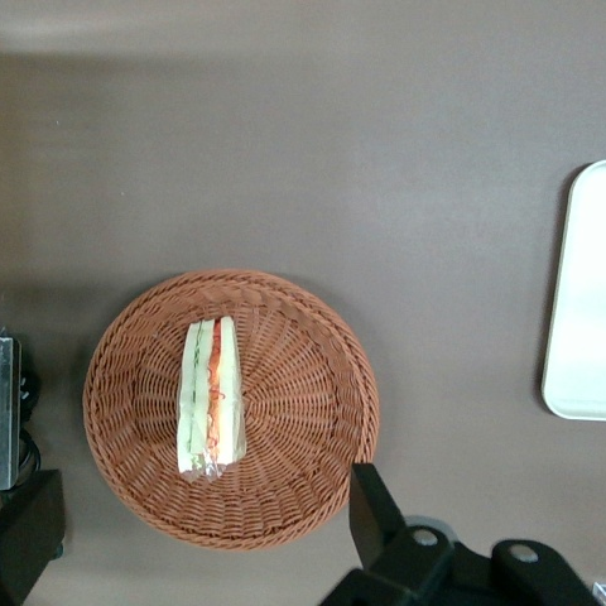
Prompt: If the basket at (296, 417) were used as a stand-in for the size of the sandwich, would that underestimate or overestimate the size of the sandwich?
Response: Overestimate.

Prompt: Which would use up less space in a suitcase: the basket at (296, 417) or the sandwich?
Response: The sandwich.

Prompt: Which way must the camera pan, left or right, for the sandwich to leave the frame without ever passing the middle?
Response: Right.

